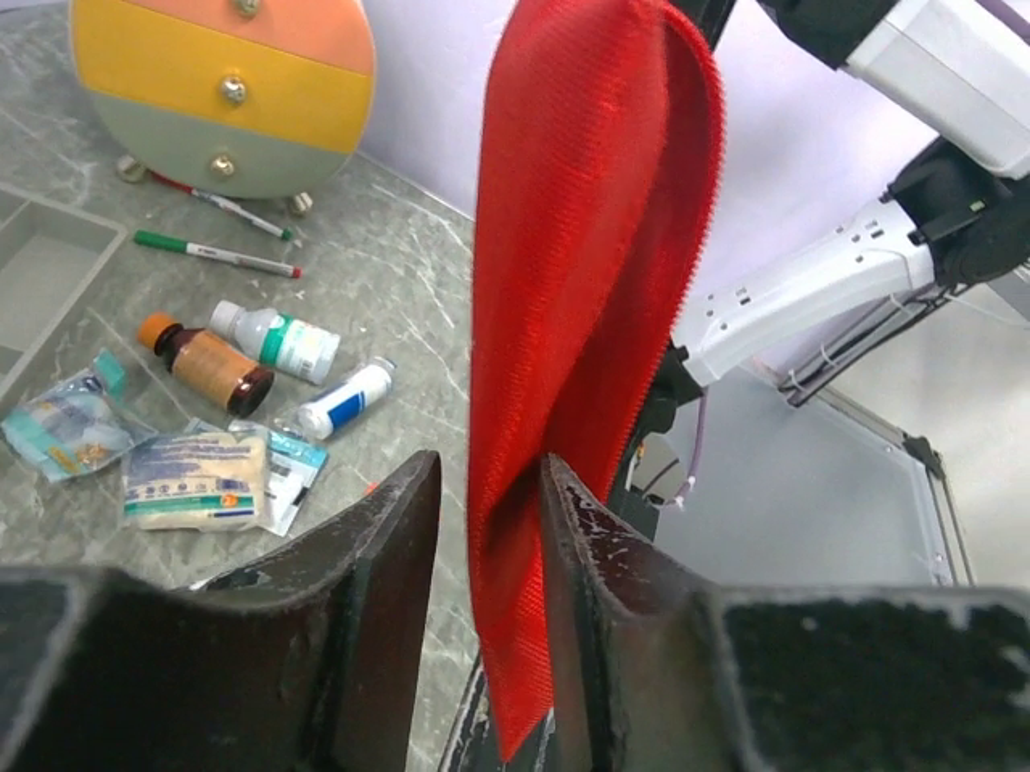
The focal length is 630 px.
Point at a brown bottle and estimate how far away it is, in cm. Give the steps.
Location: (198, 357)
Opposite edges: (144, 324), (263, 400)
Size in pixels = √((263 − 144)² + (400 − 324)²) = 141 px
Real size ≈ 10.4 cm
Distance from the camera = focal length × real size / size in pixels = 630 × 10.4 / 141 = 46.5 cm
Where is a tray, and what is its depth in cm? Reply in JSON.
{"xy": [58, 248], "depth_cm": 51.5}
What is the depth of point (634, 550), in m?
0.088
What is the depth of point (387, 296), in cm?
64.8
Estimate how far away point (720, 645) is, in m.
0.032
